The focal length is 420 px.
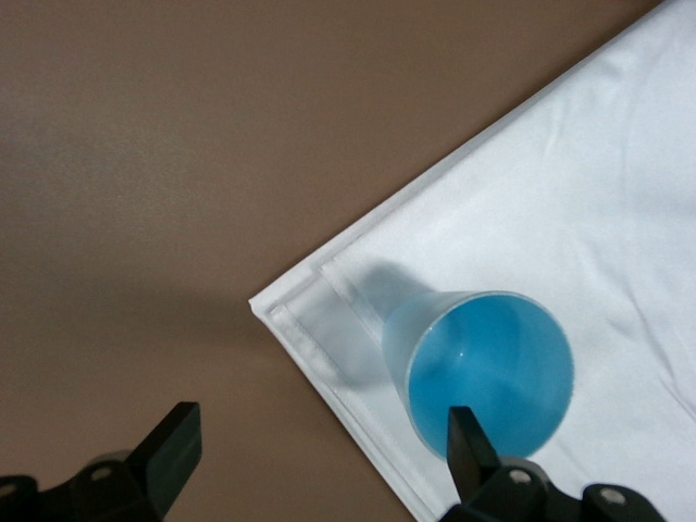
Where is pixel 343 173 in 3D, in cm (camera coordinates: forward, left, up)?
(22.7, 0.5, 5.0)

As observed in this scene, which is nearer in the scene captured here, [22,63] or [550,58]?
[22,63]

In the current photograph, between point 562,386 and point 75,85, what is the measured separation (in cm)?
26.6

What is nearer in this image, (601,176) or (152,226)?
(152,226)

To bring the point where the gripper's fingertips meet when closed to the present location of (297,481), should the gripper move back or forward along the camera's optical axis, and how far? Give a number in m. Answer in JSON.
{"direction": "forward", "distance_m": 0.063}

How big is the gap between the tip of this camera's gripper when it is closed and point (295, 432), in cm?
7.0

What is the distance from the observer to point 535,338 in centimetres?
19.0

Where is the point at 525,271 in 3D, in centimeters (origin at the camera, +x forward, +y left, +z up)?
(23.9, -9.9, -0.3)

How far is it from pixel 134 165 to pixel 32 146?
4.8cm

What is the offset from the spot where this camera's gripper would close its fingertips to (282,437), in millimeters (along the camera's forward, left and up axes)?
(61, 27, -30)

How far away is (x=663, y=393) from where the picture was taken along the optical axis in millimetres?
255

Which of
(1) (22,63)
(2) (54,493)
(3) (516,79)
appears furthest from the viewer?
(3) (516,79)

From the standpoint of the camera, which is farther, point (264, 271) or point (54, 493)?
point (264, 271)

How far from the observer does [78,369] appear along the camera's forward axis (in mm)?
210

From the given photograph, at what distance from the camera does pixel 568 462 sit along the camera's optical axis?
0.799 feet

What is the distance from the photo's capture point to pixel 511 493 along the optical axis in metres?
0.098

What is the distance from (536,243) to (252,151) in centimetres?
16.5

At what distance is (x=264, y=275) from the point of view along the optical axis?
0.726 feet

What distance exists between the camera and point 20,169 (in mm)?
204

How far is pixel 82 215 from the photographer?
208mm

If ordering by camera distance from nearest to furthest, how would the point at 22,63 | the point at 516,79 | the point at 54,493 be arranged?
the point at 54,493, the point at 22,63, the point at 516,79

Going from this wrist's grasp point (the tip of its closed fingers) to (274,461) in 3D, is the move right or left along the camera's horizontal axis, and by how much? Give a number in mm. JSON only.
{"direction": "left", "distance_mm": 31}

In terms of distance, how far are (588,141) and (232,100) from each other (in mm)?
203

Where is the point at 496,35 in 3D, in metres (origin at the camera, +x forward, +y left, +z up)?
(0.238, -0.083, 0.131)

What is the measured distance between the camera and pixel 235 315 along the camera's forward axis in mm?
219

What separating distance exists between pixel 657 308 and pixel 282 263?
0.740 ft

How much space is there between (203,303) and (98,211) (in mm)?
69
